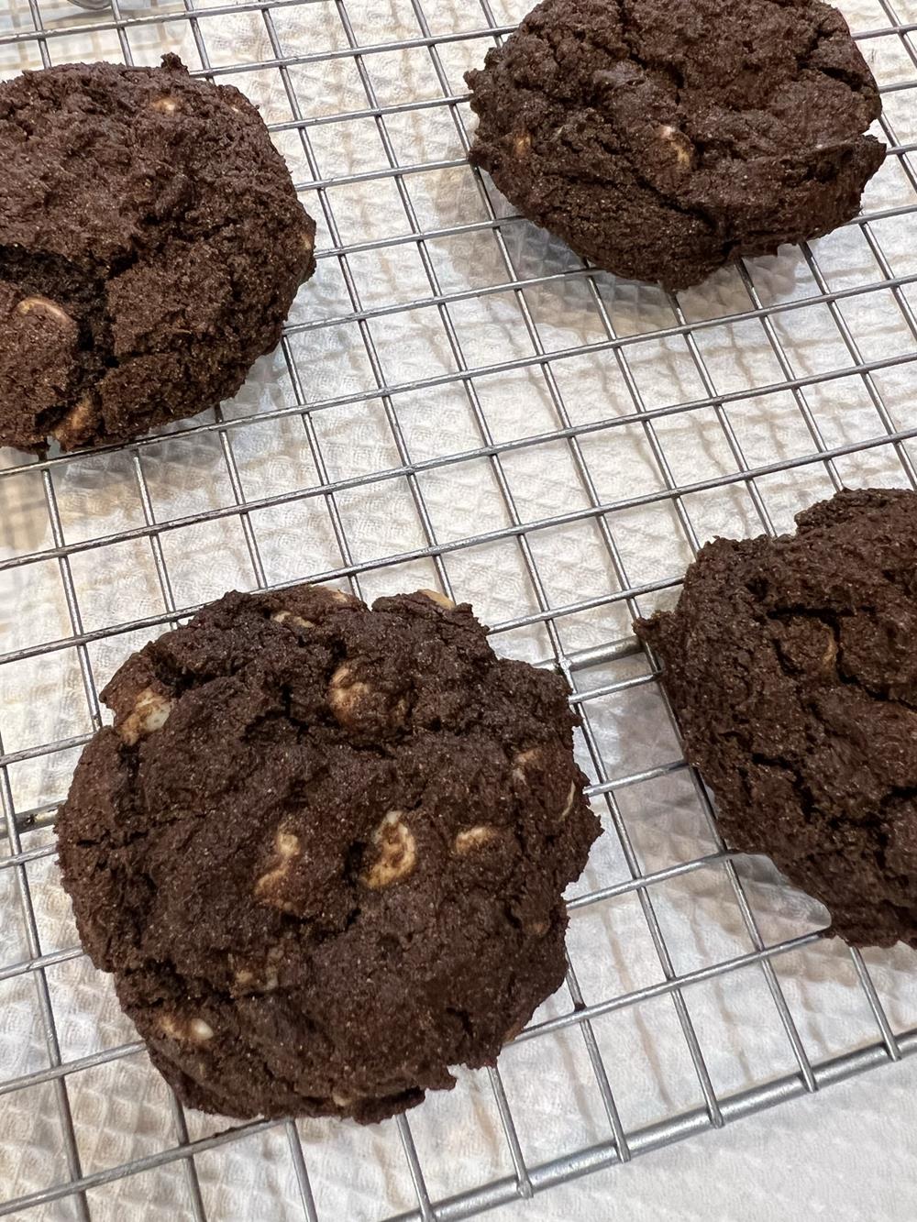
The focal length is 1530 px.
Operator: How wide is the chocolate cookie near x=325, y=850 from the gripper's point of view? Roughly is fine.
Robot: Approx. 7 cm
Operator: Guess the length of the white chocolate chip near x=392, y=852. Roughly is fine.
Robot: Approx. 1 cm
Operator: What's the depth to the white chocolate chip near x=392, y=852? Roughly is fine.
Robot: Approx. 20 cm
